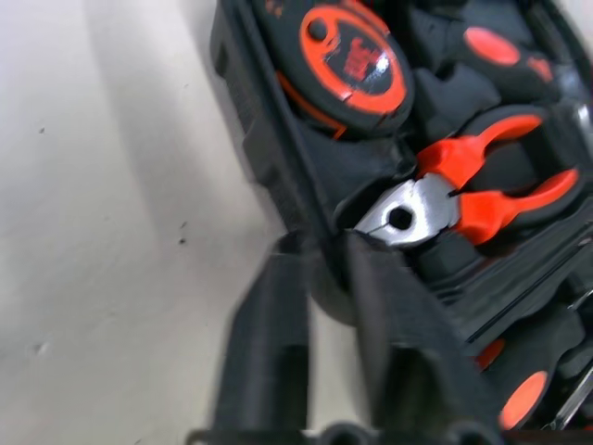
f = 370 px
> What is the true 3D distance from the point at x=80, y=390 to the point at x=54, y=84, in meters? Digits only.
0.090
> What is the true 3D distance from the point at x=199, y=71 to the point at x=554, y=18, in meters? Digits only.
0.182
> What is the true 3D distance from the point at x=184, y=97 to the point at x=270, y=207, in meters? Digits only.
0.049
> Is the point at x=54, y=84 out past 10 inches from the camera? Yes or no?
no
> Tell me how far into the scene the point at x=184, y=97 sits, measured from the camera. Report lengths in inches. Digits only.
5.1
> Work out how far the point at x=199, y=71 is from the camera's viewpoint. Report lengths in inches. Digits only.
5.3
